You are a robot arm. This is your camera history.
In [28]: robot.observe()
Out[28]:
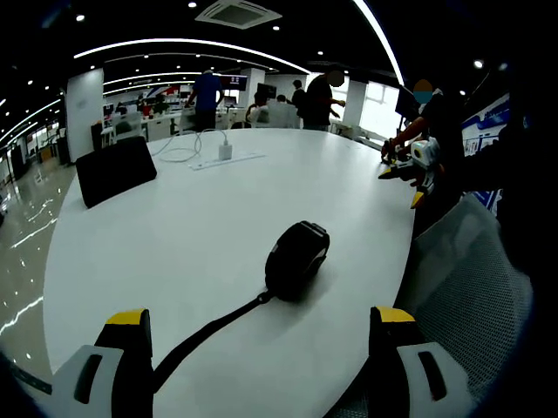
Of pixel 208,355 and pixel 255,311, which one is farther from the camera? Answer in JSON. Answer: {"estimate": "pixel 255,311"}
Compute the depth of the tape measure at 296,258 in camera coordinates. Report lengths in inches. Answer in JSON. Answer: {"estimate_in": 7.3}
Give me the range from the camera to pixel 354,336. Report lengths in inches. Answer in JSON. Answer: {"estimate_in": 7.2}
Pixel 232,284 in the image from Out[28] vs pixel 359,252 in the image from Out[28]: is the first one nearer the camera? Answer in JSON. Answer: {"estimate": true}
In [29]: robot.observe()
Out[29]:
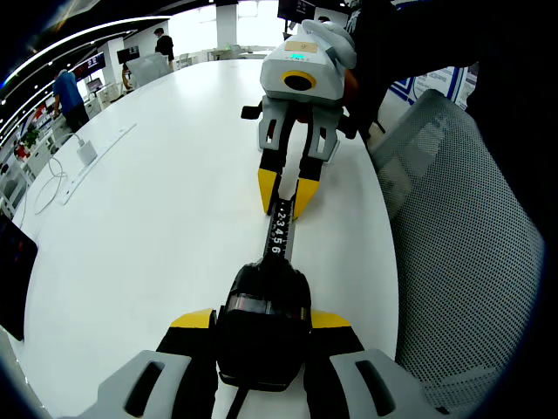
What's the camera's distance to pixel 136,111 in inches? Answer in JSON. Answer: {"estimate_in": 17.4}
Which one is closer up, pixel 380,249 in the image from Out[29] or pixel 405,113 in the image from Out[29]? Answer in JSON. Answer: {"estimate": "pixel 380,249 in the image from Out[29]"}
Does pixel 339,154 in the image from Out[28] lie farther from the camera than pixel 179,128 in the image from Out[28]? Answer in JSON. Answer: {"estimate": false}
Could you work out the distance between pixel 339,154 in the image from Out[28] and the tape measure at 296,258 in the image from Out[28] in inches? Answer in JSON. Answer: {"estimate_in": 37.6}
